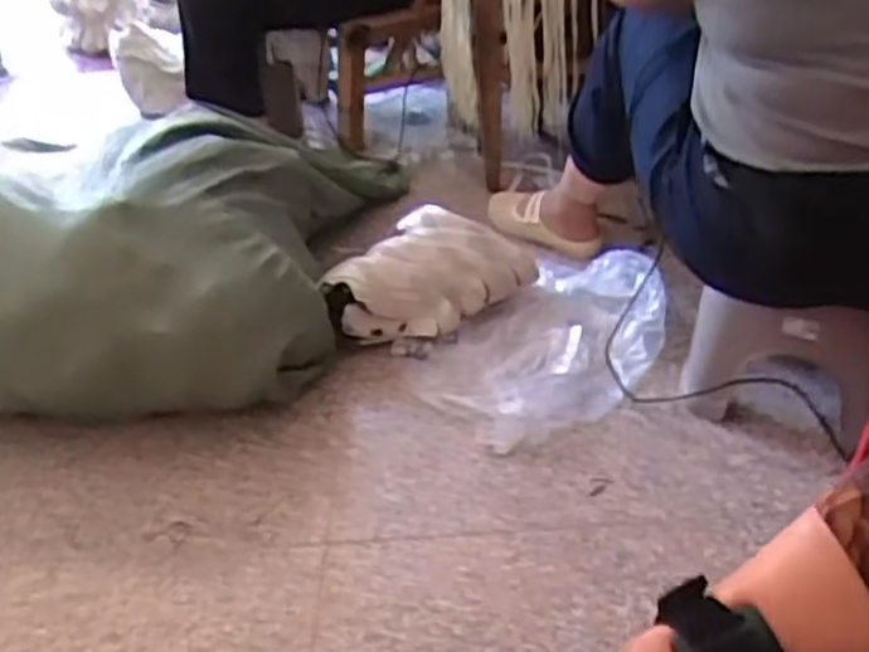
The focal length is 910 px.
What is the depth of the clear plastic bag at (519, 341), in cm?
133.3
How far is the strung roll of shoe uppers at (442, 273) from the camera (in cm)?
141.2
